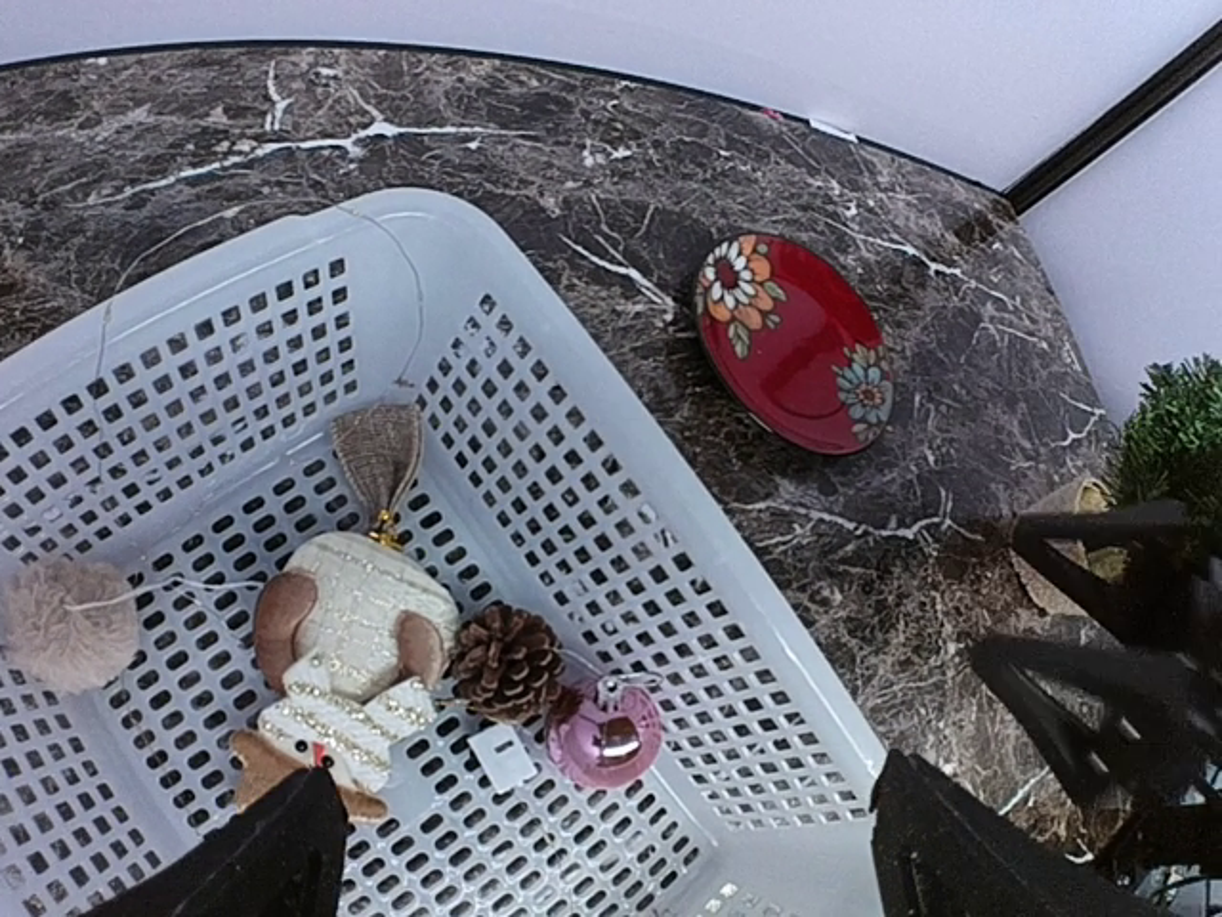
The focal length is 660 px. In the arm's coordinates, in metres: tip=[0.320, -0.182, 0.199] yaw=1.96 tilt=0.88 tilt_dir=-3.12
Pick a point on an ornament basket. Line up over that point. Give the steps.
Ornament basket: at (167, 453)
Where the gripper would land: (433, 749)
Gap right in the picture ~ -0.116 m
Gap up in the picture ~ 0.099 m
Picture right, in the arm's axes = (cos(yaw), sin(yaw)) = (cos(1.96), sin(1.96)) = (-0.379, 0.925)
Picture up, in the arm's axes = (-sin(yaw), cos(yaw)) = (-0.925, -0.379)
Move = gap right * picture right + gap up * picture up = -0.116 * (-0.379, 0.925) + 0.099 * (-0.925, -0.379) = (-0.048, -0.145) m
Target = tip + move = (0.320, -0.182) + (-0.048, -0.145) = (0.272, -0.327) m
Length of the move = sqrt((-0.048)**2 + (-0.145)**2) = 0.153 m
Lined up before the move (within 0.02 m)? 0.153 >= 0.02, so no
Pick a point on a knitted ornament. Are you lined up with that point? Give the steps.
Knitted ornament: at (354, 625)
Where the gripper would land: (433, 749)
Gap right in the picture ~ -0.035 m
Gap up in the picture ~ 0.047 m
Picture right, in the arm's axes = (cos(yaw), sin(yaw)) = (cos(1.96), sin(1.96)) = (-0.379, 0.925)
Picture up, in the arm's axes = (-sin(yaw), cos(yaw)) = (-0.925, -0.379)
Move = gap right * picture right + gap up * picture up = -0.035 * (-0.379, 0.925) + 0.047 * (-0.925, -0.379) = (-0.030, -0.050) m
Target = tip + move = (0.320, -0.182) + (-0.030, -0.050) = (0.290, -0.232) m
Length of the move = sqrt((-0.030)**2 + (-0.050)**2) = 0.058 m
Lined up (within 0.02 m)? 0.058 >= 0.02, so no
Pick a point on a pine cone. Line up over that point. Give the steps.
Pine cone: at (506, 669)
Where the gripper would land: (433, 749)
Gap right in the picture ~ 0.021 m
Gap up in the picture ~ 0.033 m
Picture right, in the arm's axes = (cos(yaw), sin(yaw)) = (cos(1.96), sin(1.96)) = (-0.379, 0.925)
Picture up, in the arm's axes = (-sin(yaw), cos(yaw)) = (-0.925, -0.379)
Move = gap right * picture right + gap up * picture up = 0.021 * (-0.379, 0.925) + 0.033 * (-0.925, -0.379) = (-0.038, 0.007) m
Target = tip + move = (0.320, -0.182) + (-0.038, 0.007) = (0.282, -0.175) m
Length of the move = sqrt((-0.038)**2 + 0.007**2) = 0.039 m
Lined up before the move (within 0.02 m)? 0.039 >= 0.02, so no
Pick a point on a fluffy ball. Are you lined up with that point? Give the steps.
Fluffy ball: at (73, 650)
Where the gripper would land: (433, 749)
Gap right in the picture ~ -0.140 m
Gap up in the picture ~ 0.022 m
Picture right, in the arm's axes = (cos(yaw), sin(yaw)) = (cos(1.96), sin(1.96)) = (-0.379, 0.925)
Picture up, in the arm's axes = (-sin(yaw), cos(yaw)) = (-0.925, -0.379)
Move = gap right * picture right + gap up * picture up = -0.140 * (-0.379, 0.925) + 0.022 * (-0.925, -0.379) = (0.033, -0.138) m
Target = tip + move = (0.320, -0.182) + (0.033, -0.138) = (0.353, -0.320) m
Length of the move = sqrt(0.033**2 + (-0.138)**2) = 0.142 m
Lined up (within 0.02 m)? 0.142 >= 0.02, so no
